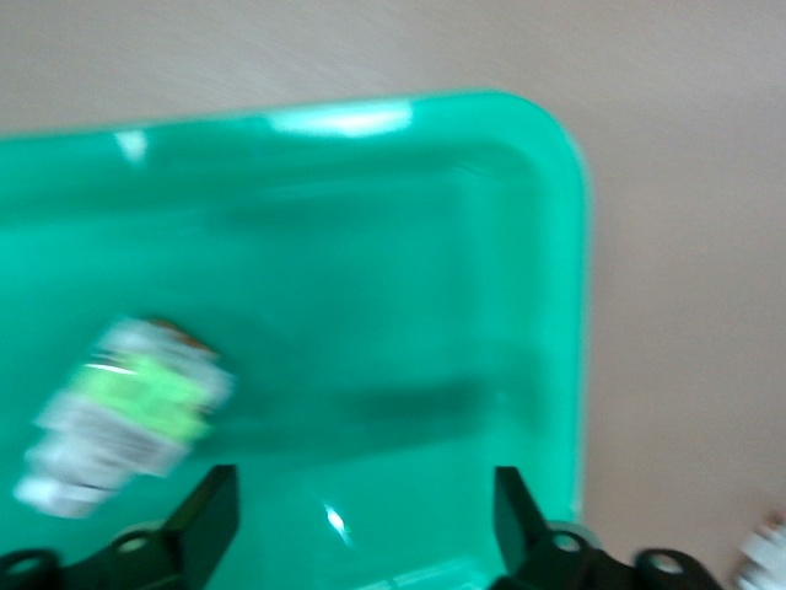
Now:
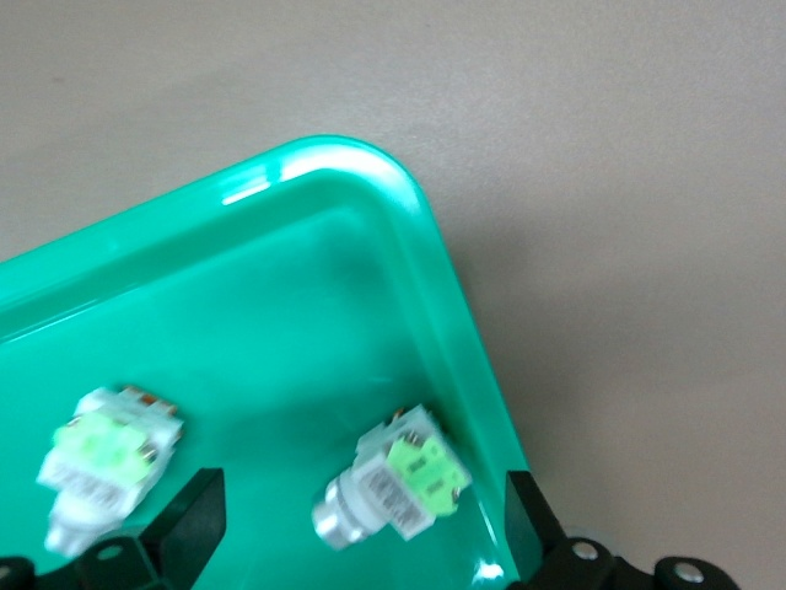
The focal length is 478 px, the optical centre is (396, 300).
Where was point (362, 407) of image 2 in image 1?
[418, 382]
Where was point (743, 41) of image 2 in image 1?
out of view
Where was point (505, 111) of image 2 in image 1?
[640, 122]
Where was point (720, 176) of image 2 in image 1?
[772, 234]
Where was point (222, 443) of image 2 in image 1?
[257, 398]
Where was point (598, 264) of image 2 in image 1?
[661, 287]
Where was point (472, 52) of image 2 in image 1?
[634, 52]
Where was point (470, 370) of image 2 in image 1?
[557, 368]
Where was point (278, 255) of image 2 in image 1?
[382, 205]
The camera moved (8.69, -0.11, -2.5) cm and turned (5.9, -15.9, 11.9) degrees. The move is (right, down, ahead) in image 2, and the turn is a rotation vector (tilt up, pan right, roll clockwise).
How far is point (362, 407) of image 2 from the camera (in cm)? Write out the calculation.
Same point in image 1: (418, 382)
Lens distortion: small
Without the rotation = (418, 382) rotated by (-5.9, 15.9, -11.9) degrees = (581, 419)
Shift in x = 581 - 362 = 219 px
Pixels from centre = 581 - 396 = 185 px
Depth = (focal length * move right - pixels from centre * move ahead) / shift = (478 * 8.69 - 185 * (-2.5)) / 219 = (4153.82 - (-462.5)) / 219 = 4616.32 / 219 = 21.1 cm
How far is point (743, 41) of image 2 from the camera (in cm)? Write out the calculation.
Same point in image 1: out of view, so can't triangulate
Depth by eye: about 18.2 cm
